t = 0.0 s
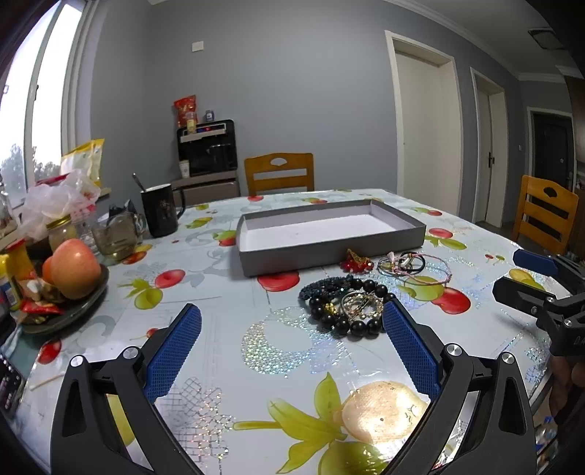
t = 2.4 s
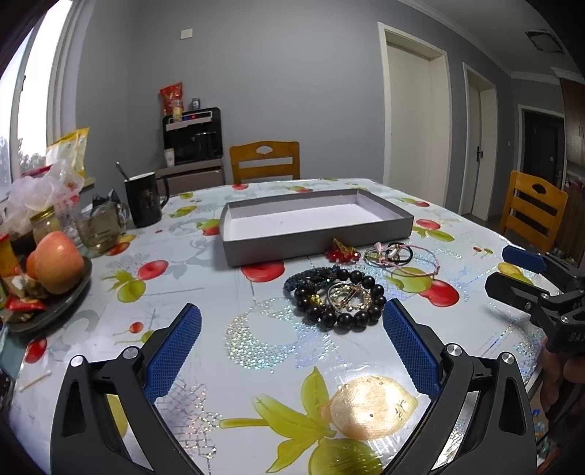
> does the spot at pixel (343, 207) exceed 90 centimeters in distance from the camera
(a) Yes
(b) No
b
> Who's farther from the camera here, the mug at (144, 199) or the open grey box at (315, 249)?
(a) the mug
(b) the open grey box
a
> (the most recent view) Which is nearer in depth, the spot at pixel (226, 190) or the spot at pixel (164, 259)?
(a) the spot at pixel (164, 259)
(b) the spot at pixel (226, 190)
a
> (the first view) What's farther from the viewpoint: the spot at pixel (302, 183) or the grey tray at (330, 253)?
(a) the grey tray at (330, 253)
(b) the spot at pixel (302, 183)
b
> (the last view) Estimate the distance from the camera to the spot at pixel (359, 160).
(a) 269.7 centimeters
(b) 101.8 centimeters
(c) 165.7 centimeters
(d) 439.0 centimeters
c
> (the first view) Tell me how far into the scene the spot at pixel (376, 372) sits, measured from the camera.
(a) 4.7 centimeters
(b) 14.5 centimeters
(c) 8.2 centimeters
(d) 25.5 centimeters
b
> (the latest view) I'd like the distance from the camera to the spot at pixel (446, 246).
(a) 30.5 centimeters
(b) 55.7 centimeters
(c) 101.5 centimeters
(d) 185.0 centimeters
a
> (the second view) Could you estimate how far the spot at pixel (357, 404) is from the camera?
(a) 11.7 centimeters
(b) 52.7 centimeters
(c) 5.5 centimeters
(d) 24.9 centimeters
a
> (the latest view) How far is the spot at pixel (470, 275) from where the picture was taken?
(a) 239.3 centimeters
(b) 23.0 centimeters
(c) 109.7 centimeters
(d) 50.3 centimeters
b
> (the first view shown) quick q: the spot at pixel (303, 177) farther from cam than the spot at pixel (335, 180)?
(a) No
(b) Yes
a
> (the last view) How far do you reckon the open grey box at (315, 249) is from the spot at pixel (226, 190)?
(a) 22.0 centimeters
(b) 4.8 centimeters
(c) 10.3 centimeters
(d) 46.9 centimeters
d
